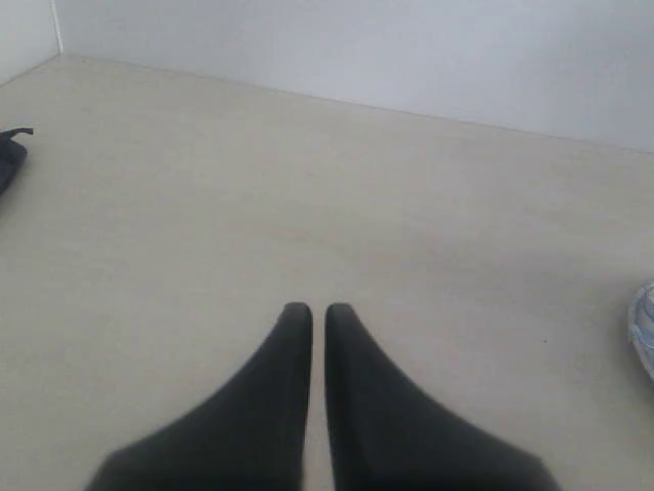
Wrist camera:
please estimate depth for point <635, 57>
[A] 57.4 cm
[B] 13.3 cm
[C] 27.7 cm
[A]
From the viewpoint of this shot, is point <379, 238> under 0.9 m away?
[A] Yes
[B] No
[A]
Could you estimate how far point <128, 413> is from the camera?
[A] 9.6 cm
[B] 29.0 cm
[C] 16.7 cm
[B]
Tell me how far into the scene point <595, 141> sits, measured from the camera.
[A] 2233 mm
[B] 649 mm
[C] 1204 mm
[B]
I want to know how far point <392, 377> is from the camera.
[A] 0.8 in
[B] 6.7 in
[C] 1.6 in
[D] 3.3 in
[D]
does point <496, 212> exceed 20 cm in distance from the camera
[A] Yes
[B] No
[A]
